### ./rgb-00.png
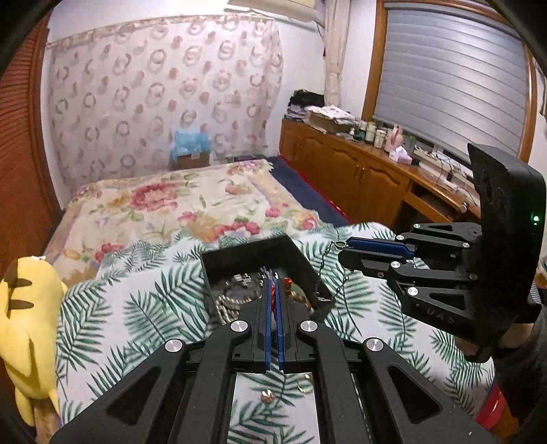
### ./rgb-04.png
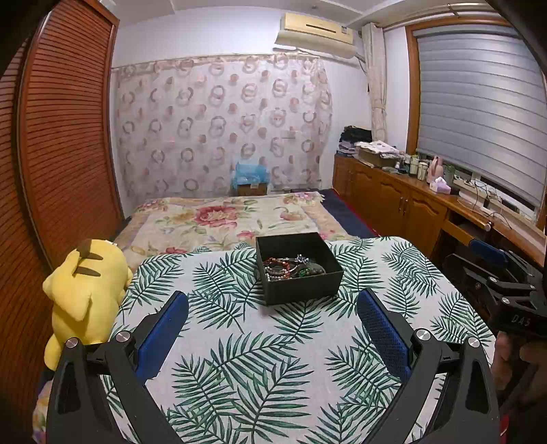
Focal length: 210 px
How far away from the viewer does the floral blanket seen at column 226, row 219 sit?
1.228 metres
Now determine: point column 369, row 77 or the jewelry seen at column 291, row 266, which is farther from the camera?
point column 369, row 77
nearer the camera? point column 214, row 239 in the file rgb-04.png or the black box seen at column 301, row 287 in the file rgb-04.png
the black box seen at column 301, row 287 in the file rgb-04.png
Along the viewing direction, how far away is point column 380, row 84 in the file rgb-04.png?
1.594 metres
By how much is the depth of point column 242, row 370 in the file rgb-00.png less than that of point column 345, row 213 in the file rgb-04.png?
1.250 metres
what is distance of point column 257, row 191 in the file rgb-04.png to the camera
1.994 metres
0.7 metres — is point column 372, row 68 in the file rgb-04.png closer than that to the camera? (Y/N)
N
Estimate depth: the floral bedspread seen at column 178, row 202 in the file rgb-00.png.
0.956 metres
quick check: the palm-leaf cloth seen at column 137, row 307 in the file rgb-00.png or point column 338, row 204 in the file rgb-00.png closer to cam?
the palm-leaf cloth seen at column 137, row 307 in the file rgb-00.png
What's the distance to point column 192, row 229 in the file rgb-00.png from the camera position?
0.787 metres
